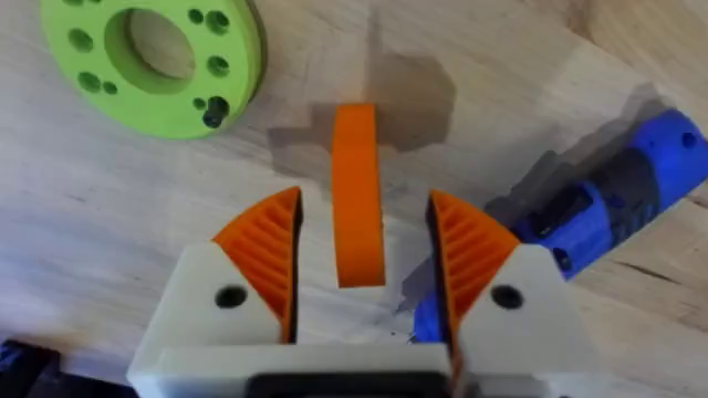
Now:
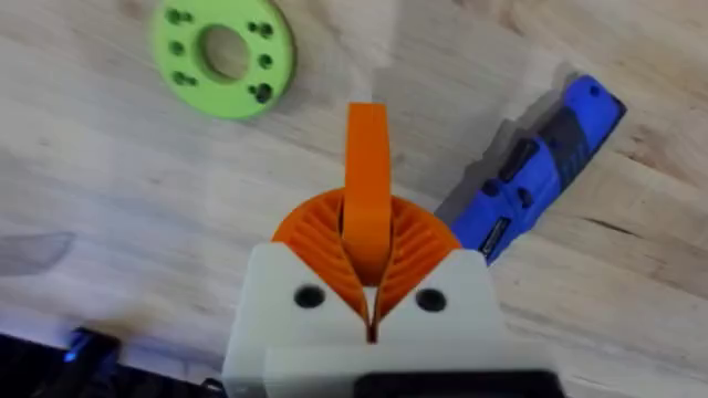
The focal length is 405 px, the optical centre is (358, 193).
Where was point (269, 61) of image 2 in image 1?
[224, 65]
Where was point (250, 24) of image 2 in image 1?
[193, 12]
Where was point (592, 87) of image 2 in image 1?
[685, 135]
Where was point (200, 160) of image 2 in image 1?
[138, 178]
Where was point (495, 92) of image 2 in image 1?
[541, 116]
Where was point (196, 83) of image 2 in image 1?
[115, 90]
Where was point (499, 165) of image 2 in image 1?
[530, 202]
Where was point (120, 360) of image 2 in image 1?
[63, 370]
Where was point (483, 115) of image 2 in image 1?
[521, 144]
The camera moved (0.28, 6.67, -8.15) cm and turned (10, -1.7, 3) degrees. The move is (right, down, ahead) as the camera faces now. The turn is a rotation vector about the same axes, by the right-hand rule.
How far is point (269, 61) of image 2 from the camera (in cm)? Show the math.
Same point in image 1: (224, 65)
Lens distortion: small
With the camera's turn undone = (224, 65) rotated by (-10, 1.7, -3) degrees = (237, 147)
Disparity in y = 147 - 61 = 86 px
Pixels from centre = 147 - 193 = -46 px
Depth = (focal length × move down - pixels from centre × move ahead) / disparity = (405 × 6.67 - (-46) × (-8.15)) / 86 = (2701.35 - 374.9) / 86 = 2326.45 / 86 = 27.1 cm
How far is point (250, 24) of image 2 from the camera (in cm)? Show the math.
Same point in image 1: (193, 12)
Lens distortion: small
With the camera's turn undone = (193, 12) rotated by (-10, 1.7, -3) degrees = (209, 101)
Disparity in y = 101 - 24 = 77 px
Pixels from centre = 101 - 193 = -92 px
Depth = (focal length × move down - pixels from centre × move ahead) / disparity = (405 × 6.67 - (-92) × (-8.15)) / 77 = (2701.35 - 749.8) / 77 = 1951.55 / 77 = 25.3 cm
